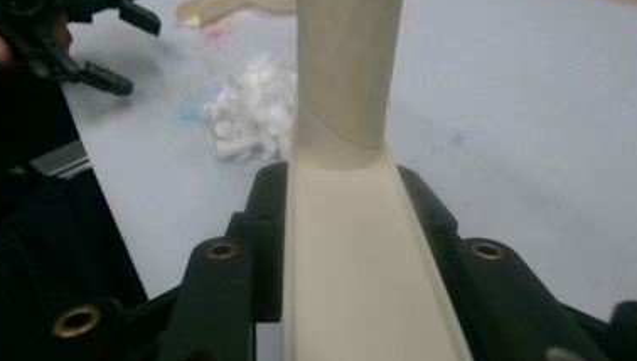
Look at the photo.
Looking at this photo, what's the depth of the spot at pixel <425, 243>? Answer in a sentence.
In this image, the depth of the spot at pixel <425, 243> is roughly 78mm.

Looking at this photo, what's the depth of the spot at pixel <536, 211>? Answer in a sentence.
In this image, the depth of the spot at pixel <536, 211> is roughly 223mm.

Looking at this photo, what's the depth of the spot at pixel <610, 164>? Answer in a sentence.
In this image, the depth of the spot at pixel <610, 164> is roughly 242mm.

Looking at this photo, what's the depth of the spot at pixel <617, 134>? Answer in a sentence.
In this image, the depth of the spot at pixel <617, 134> is roughly 259mm.

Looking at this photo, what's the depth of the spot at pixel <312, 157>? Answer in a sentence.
In this image, the depth of the spot at pixel <312, 157> is roughly 97mm.

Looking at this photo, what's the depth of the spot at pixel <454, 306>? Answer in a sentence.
In this image, the depth of the spot at pixel <454, 306> is roughly 72mm.

